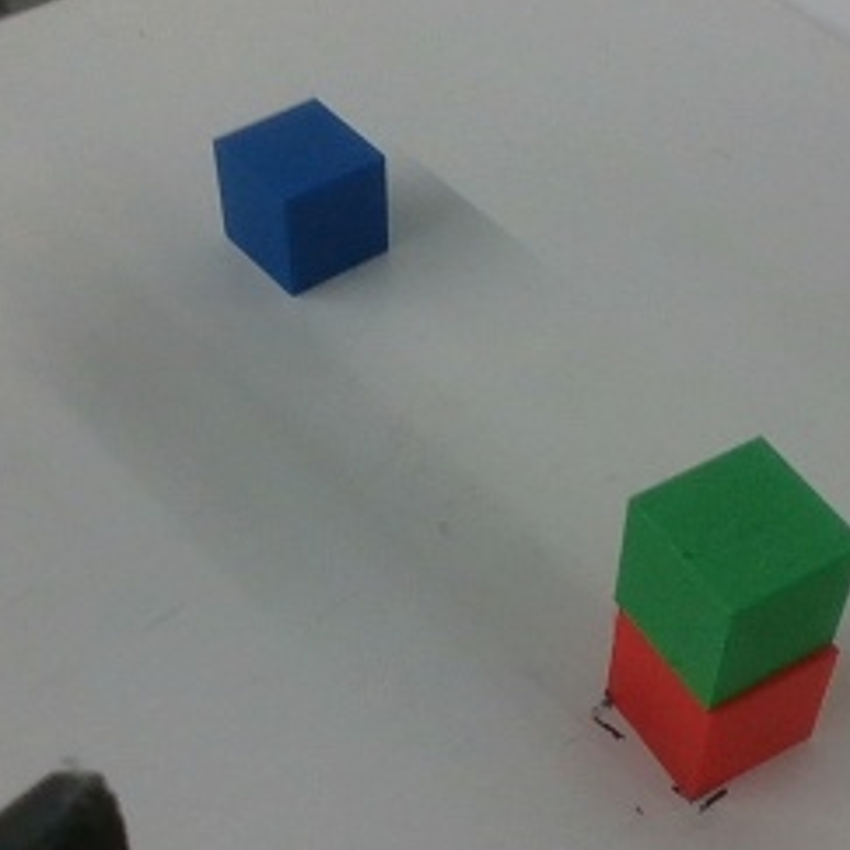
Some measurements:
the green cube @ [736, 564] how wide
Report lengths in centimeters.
6.4 cm wide.
